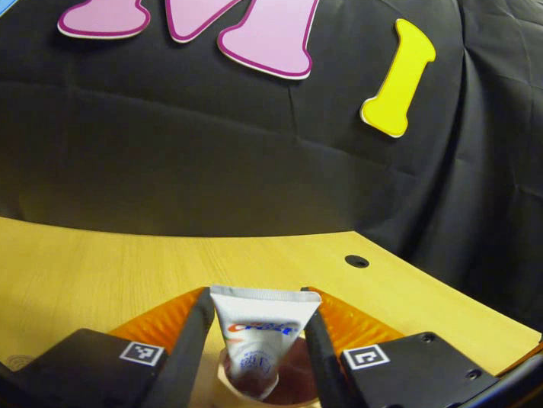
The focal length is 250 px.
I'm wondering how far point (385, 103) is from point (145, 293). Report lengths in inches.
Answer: Looks like 21.5 inches.
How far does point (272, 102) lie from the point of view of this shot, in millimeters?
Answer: I'd estimate 321 millimeters.
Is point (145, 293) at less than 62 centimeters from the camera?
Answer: Yes.
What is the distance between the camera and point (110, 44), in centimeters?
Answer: Depth: 18.1 centimeters.
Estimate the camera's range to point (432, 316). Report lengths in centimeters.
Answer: I'd estimate 31.0 centimeters.
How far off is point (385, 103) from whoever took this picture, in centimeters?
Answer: Looks like 41.2 centimeters.
